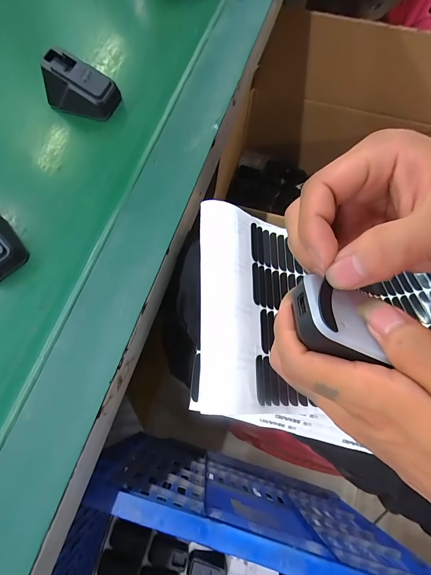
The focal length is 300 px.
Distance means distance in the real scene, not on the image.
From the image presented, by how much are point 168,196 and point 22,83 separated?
111.7 centimetres

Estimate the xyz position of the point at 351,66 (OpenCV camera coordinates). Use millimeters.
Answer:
(295, -481, 662)

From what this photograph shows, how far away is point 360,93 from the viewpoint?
2.370 ft

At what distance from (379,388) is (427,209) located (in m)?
0.08

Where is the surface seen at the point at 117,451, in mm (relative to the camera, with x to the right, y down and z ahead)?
(-149, 246, 439)

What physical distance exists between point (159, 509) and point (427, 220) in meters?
0.30

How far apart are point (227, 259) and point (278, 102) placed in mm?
757

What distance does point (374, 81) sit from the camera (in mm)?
688

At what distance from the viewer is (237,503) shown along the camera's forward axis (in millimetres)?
400

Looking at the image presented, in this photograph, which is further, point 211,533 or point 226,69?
point 226,69

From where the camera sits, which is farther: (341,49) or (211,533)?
(341,49)

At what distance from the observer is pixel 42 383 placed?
0.21m

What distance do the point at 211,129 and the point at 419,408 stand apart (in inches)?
10.95

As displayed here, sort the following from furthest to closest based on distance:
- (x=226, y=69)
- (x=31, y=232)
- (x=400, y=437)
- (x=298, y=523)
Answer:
(x=31, y=232)
(x=298, y=523)
(x=226, y=69)
(x=400, y=437)

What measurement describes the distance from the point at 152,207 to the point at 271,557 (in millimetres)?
319

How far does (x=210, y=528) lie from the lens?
0.26m

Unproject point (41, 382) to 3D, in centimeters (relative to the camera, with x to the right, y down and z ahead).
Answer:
(-12.8, 6.9, 21.3)

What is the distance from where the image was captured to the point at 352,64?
658 millimetres

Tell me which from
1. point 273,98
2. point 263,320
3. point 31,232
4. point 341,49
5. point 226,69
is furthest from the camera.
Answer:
point 31,232

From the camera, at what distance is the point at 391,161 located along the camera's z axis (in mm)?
146

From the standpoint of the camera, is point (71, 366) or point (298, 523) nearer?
point (71, 366)

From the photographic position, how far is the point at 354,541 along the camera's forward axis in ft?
1.25

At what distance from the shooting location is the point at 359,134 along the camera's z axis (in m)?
0.83
